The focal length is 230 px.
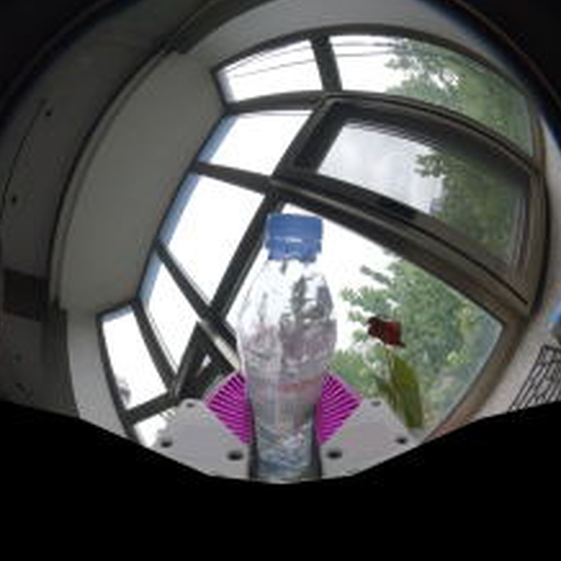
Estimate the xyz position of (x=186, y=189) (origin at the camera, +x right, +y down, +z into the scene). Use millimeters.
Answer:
(-780, -758, 1647)

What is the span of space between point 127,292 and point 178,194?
107.8 centimetres

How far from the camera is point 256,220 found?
103.0 cm

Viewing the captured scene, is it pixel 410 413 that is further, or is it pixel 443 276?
pixel 443 276

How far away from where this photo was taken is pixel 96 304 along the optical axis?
5.358 ft

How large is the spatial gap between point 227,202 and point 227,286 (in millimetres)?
546

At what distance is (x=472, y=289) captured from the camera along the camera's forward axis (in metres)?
0.486

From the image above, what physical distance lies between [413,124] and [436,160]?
0.640 feet

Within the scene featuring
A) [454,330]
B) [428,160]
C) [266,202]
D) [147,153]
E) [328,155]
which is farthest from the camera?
[147,153]

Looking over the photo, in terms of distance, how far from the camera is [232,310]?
3.499 feet

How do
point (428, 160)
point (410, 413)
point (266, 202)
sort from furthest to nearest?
point (266, 202) → point (428, 160) → point (410, 413)

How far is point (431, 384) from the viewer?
530 mm

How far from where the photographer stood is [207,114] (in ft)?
4.801

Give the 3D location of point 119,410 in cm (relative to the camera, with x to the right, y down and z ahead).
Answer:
(-107.4, 86.9, 99.4)

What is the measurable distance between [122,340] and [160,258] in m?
0.797

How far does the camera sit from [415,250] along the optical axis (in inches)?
23.95

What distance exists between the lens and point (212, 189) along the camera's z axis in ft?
4.668

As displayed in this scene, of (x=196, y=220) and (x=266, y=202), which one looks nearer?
(x=266, y=202)

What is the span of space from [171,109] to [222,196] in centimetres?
99.0

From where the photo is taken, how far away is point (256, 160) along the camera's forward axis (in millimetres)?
1183

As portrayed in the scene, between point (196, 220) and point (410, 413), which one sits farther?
point (196, 220)

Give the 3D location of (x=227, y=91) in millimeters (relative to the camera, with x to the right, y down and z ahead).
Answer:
(-452, -1615, 1354)

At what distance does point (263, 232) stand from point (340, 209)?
1.232 feet
